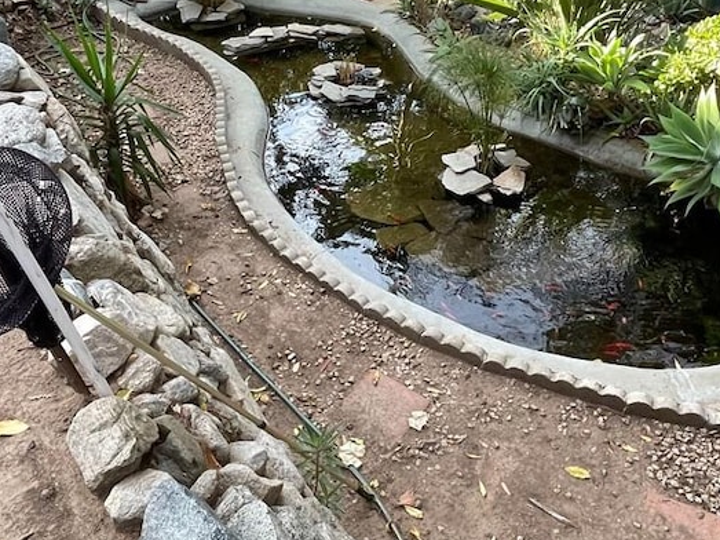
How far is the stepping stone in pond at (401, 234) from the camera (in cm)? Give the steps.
Edges: (376, 234), (433, 236)
True span: about 29.5 cm
Span in pixels = sqrt((433 - 376)^2 + (236 - 234)^2) = 57 px
Focal length: about 680 px
Distance from the camera = focal length * true span / span in pixels = 680 * 29.5 / 57 = 351.9 cm
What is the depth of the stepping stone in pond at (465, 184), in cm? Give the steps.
Edges: (440, 181), (491, 185)
True span: about 28.1 cm
Span in pixels = sqrt((491 - 440)^2 + (185 - 181)^2) = 51 px
Distance from the camera = focal length * true span / span in pixels = 680 * 28.1 / 51 = 374.7 cm
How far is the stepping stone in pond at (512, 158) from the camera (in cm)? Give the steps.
Edges: (493, 159), (528, 162)
True span: about 20.8 cm
Span in pixels = sqrt((528 - 493)^2 + (162 - 159)^2) = 35 px
Distance from the camera = focal length * true span / span in pixels = 680 * 20.8 / 35 = 404.1 cm
